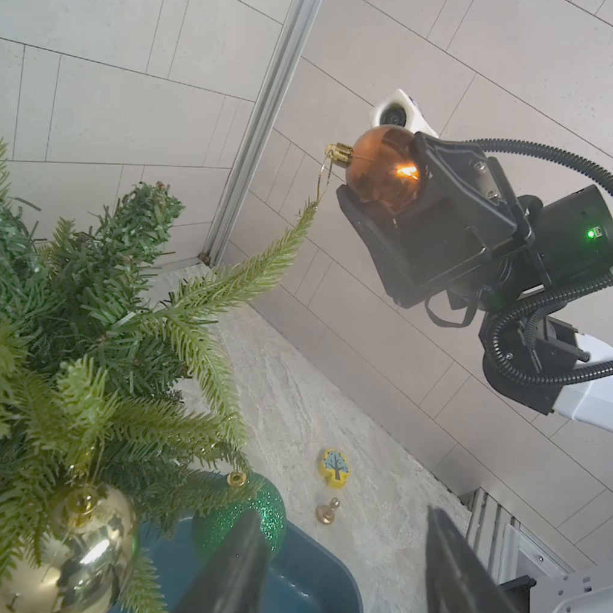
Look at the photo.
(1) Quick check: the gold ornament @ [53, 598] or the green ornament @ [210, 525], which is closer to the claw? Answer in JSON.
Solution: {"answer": "gold ornament"}
